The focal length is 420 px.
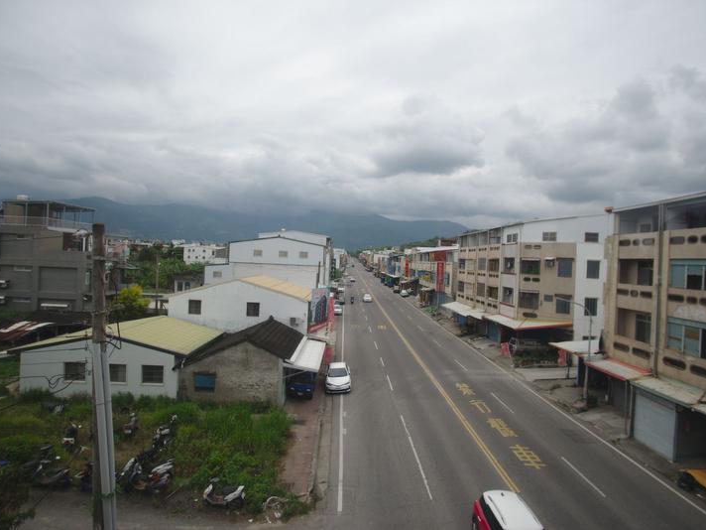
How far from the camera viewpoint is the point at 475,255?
49.9 meters

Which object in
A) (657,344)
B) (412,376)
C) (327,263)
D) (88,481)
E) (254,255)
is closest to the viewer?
(88,481)

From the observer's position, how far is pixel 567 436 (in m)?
19.8

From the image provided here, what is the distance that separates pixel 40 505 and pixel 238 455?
5.98 m

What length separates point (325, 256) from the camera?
207 ft

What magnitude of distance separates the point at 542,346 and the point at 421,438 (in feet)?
71.8

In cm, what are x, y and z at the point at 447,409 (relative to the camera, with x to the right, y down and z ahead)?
(526, 800, 2298)

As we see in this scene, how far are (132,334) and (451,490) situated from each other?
56.7 feet

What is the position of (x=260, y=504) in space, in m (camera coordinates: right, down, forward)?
(-2.94, 7.62, 13.38)

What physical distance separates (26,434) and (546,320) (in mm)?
35657

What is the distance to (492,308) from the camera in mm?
43771

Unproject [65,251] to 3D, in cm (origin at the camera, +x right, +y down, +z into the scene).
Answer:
(-2674, -123, 3987)

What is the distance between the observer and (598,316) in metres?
34.7

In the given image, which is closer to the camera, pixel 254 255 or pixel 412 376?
pixel 412 376

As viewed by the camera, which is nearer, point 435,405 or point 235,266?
point 435,405

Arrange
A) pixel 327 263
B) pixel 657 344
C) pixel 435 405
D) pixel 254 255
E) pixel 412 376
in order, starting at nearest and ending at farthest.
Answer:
pixel 657 344, pixel 435 405, pixel 412 376, pixel 254 255, pixel 327 263

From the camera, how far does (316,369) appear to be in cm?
2265

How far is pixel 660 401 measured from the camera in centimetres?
1801

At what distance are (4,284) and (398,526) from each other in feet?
141

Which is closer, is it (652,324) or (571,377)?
(652,324)

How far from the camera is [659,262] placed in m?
19.5

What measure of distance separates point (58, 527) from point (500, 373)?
1069 inches

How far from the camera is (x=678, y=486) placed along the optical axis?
15.3 meters
